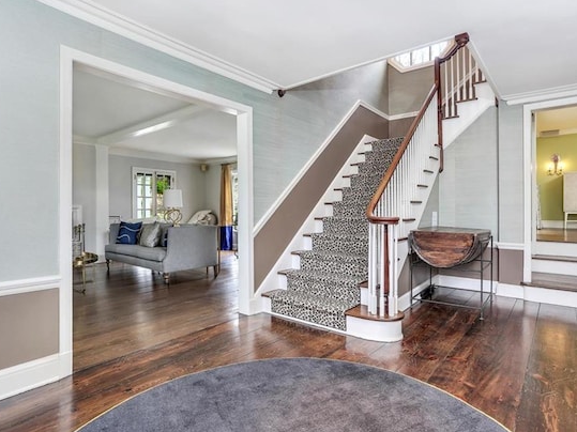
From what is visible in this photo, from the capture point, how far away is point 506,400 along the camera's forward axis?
1.79 meters

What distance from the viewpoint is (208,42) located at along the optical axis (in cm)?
271

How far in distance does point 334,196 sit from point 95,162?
17.9 feet

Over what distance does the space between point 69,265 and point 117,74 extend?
135cm

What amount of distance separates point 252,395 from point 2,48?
2404 millimetres

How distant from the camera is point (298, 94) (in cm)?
402

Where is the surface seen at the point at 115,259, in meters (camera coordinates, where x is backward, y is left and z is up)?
(-6.10, 2.99, -0.75)

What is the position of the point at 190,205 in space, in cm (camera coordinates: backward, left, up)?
(-988, 278, 29)

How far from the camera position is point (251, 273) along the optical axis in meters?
3.48

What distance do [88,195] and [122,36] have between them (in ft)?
18.6

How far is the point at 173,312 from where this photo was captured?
3588 mm

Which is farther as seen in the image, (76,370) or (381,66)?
(381,66)

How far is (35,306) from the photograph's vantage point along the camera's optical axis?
213 cm

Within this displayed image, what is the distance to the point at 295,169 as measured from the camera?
4000mm

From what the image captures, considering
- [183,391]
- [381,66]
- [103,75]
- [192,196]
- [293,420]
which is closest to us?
[293,420]

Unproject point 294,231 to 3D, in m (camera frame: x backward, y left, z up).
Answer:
(-4.03, -0.08, -0.18)

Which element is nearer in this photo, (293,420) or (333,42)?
(293,420)

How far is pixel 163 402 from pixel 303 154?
2949 mm

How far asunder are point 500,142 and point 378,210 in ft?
6.94

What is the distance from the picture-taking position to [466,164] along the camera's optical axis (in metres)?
4.20

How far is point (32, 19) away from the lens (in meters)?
2.12

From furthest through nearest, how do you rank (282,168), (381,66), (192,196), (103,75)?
(192,196) → (381,66) → (282,168) → (103,75)
